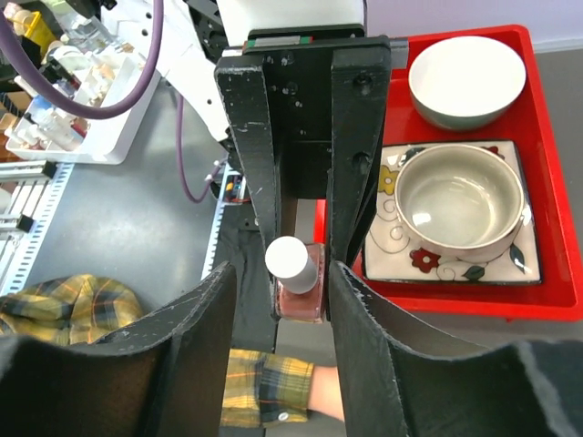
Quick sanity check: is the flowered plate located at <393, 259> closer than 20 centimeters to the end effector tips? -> no
